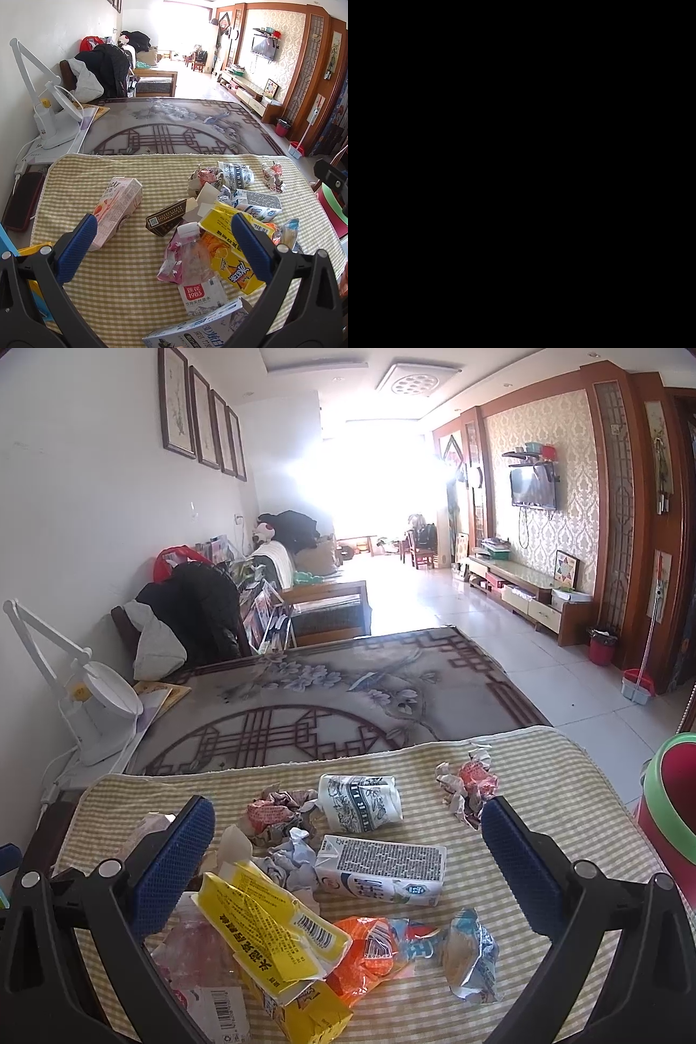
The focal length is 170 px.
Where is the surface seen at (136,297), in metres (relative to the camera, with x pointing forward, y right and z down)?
(0.200, -0.055, 0.195)

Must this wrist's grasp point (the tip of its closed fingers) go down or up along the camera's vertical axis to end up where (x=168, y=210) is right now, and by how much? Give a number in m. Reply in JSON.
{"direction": "down", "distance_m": 0.028}

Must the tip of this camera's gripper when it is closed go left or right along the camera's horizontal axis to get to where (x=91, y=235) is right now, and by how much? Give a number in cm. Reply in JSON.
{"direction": "left", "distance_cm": 4.6}

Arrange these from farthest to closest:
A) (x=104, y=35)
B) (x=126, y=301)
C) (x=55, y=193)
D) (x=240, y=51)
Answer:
1. (x=240, y=51)
2. (x=104, y=35)
3. (x=55, y=193)
4. (x=126, y=301)

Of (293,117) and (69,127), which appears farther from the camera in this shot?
(293,117)

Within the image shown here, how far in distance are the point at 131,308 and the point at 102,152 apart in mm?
369

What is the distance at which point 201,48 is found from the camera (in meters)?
3.82

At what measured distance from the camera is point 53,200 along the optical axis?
0.29 meters

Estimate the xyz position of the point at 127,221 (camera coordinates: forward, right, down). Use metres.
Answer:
(0.291, -0.086, 0.088)

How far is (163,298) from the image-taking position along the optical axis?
206 millimetres

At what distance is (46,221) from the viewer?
0.25 metres

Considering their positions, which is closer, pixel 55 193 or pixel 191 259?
pixel 191 259

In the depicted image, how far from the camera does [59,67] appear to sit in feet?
1.62

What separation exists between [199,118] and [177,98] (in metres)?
0.18

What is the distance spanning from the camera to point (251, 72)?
9.242 feet

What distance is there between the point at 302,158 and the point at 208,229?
2507 mm

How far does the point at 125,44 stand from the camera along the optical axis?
7.237ft

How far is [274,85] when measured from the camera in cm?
227.6

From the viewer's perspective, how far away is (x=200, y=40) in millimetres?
3686

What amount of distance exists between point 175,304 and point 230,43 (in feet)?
15.72

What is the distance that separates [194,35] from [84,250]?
5444 millimetres

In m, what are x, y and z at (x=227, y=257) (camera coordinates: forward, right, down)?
(0.210, 0.080, 0.123)

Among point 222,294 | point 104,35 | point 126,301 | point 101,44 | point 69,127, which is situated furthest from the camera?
point 104,35

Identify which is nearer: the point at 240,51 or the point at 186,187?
the point at 186,187

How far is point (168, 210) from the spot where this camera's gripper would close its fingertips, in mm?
127

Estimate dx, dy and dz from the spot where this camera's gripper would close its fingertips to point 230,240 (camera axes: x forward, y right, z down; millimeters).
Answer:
(80, 89, 66)

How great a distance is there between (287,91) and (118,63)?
8.682 ft
